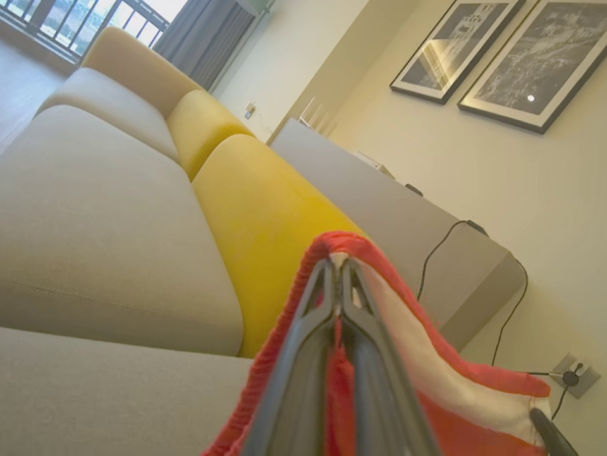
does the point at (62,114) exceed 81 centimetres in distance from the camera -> Yes
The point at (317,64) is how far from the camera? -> 192.2 centimetres
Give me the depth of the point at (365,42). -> 191.8 centimetres
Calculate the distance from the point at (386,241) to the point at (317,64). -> 138.6 centimetres
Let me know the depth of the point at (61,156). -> 85.5 centimetres
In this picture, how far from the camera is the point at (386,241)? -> 103.2 centimetres
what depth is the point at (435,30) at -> 166.7 centimetres
